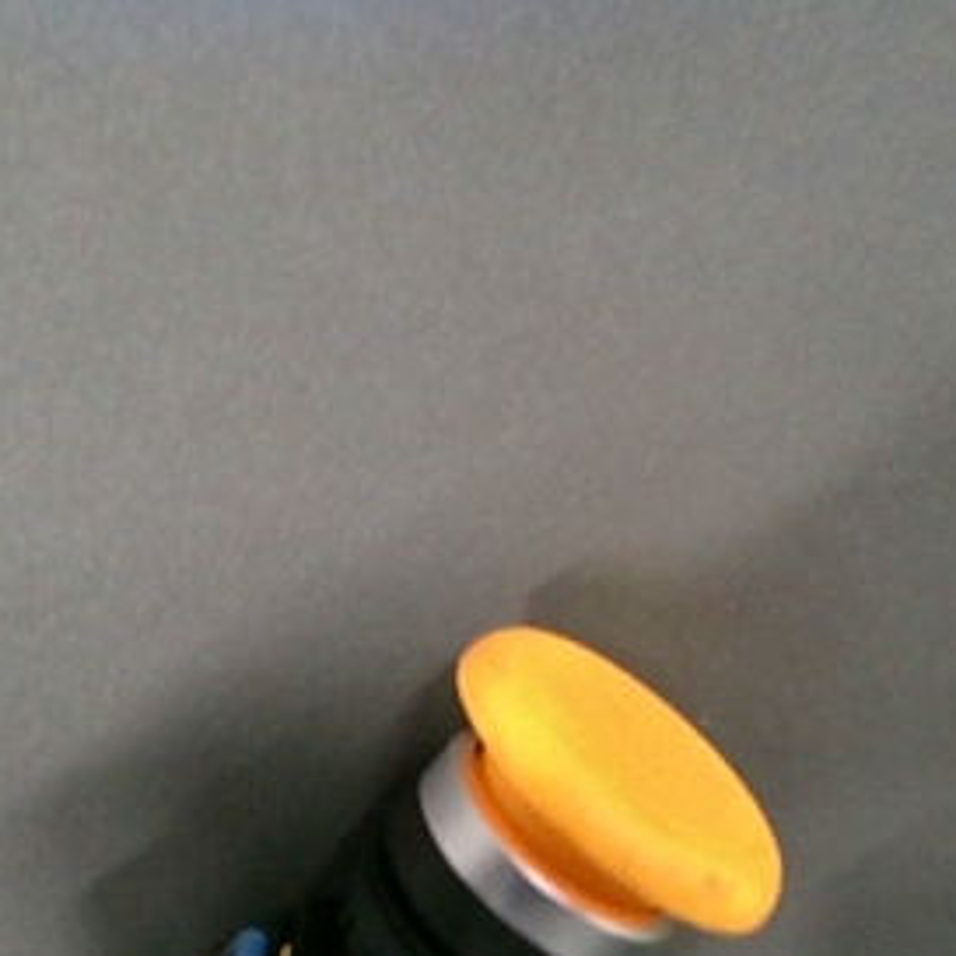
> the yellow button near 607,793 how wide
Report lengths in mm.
Roughly 21 mm.
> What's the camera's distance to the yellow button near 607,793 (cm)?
12.2 cm, roughly.
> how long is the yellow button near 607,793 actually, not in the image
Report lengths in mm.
It's 37 mm long.
